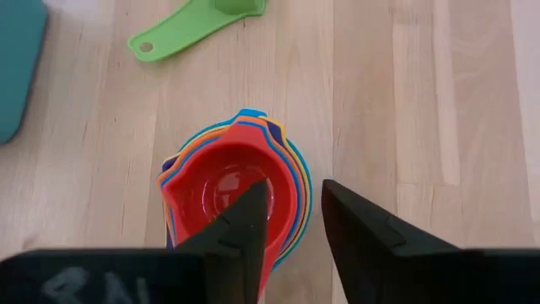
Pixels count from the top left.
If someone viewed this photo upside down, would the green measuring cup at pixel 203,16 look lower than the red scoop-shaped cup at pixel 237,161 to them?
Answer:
yes
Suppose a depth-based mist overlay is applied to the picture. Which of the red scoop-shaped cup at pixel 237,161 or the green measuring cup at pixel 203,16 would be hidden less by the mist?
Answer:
the red scoop-shaped cup
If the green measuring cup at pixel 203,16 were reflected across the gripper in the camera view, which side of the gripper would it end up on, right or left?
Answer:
right
